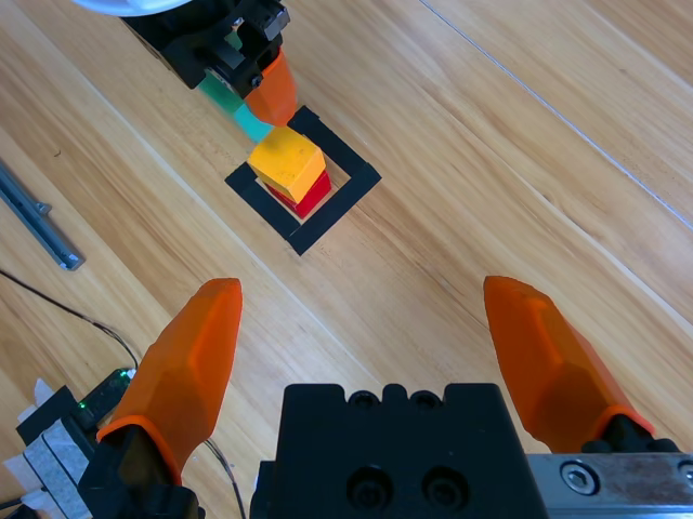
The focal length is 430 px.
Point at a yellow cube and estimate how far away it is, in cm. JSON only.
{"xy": [287, 161], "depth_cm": 30.6}
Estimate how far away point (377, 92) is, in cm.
39.6
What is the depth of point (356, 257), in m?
0.375
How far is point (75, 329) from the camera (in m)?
0.378
